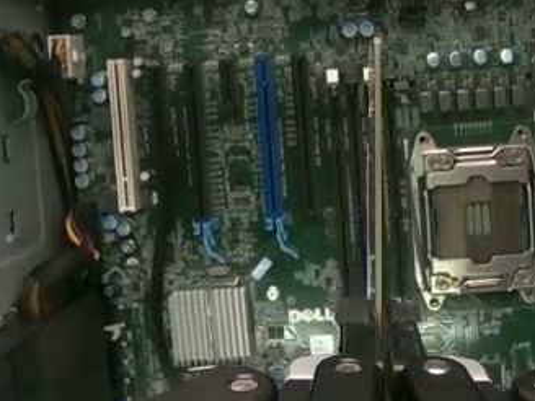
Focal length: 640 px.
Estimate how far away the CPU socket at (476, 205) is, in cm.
36.6
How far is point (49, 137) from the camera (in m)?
0.360
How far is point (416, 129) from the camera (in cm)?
37.0
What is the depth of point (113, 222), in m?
0.368
